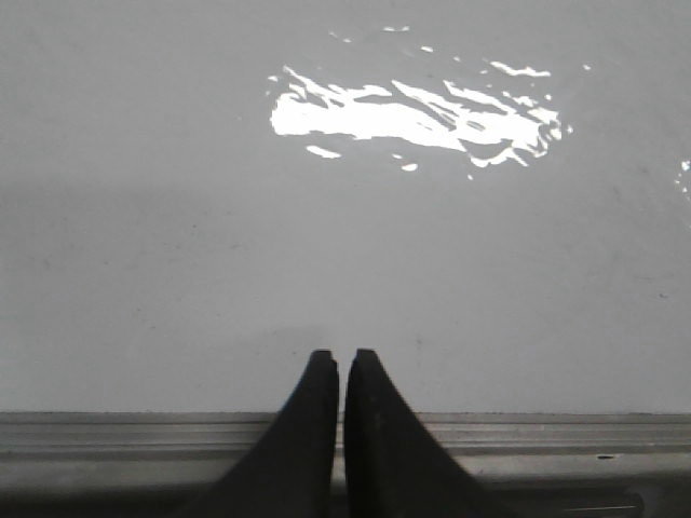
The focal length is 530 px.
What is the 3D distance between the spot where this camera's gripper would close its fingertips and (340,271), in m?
0.056

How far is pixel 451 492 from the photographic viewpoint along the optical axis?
0.216 feet

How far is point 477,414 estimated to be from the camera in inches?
6.13

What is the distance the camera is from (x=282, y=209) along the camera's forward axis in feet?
0.541

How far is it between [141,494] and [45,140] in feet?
0.331

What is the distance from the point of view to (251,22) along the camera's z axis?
16.7 cm

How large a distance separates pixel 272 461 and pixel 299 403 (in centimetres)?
1.7

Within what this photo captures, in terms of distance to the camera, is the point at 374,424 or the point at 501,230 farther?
the point at 501,230

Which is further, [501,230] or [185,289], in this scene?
[501,230]

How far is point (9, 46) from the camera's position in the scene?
5.93 inches

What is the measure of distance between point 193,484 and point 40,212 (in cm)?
8.6

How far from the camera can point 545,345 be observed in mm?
176

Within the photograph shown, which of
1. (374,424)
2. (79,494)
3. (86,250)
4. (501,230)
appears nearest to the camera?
(374,424)

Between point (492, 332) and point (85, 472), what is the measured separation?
0.123 metres

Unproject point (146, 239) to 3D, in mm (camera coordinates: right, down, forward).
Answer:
(-59, 1, 157)

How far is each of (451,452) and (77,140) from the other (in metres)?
0.141

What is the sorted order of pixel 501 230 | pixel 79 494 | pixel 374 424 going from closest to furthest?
pixel 374 424, pixel 79 494, pixel 501 230

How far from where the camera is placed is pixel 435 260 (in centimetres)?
17.0

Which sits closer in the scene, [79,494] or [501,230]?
[79,494]

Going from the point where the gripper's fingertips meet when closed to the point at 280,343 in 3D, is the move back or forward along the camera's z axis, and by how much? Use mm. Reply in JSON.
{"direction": "forward", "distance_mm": 41}

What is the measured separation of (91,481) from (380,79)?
0.144m

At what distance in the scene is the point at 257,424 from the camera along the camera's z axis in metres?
0.143

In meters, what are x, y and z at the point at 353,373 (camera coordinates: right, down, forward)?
(0.001, 0.026, 0.102)

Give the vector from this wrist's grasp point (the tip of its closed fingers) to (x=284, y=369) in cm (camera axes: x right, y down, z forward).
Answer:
(-1.8, 0.6, 4.0)

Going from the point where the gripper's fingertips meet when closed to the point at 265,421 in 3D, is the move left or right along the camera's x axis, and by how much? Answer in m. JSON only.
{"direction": "left", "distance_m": 0.021}

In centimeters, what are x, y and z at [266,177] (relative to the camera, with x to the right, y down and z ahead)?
(-2.5, -1.9, 16.6)

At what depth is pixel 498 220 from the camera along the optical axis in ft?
0.591
